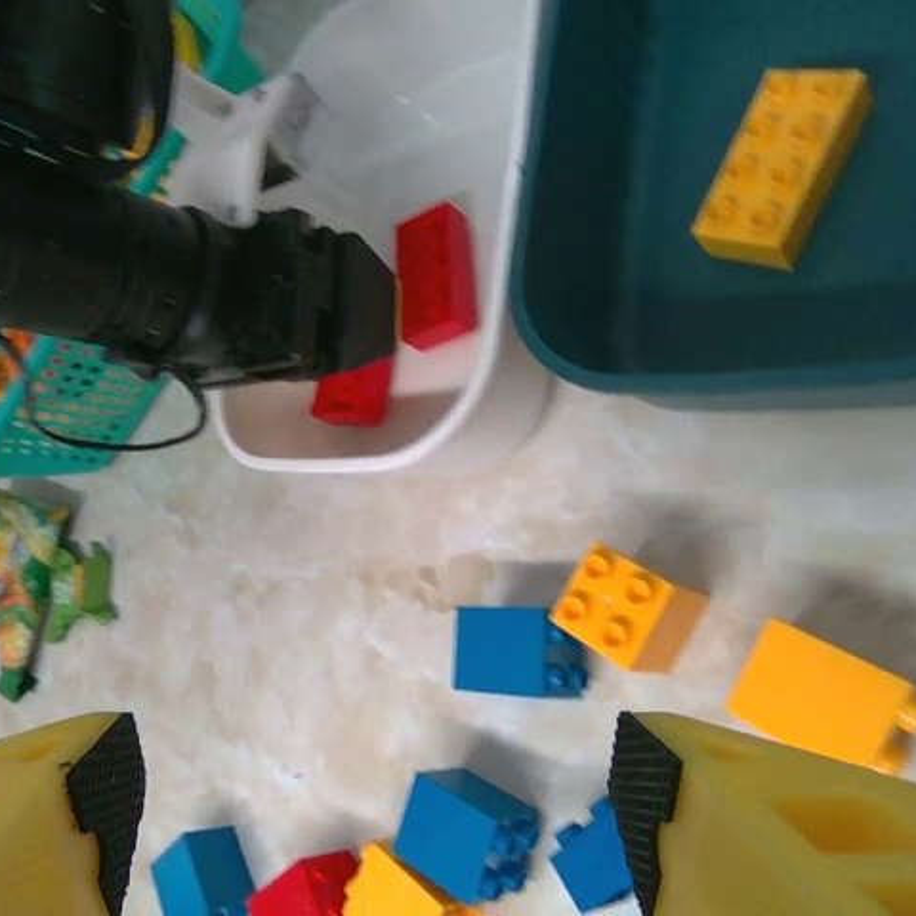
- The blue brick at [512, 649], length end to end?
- 4.8 centimetres
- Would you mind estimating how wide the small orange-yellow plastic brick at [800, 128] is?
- 3.6 centimetres
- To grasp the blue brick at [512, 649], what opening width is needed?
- 3.1 centimetres
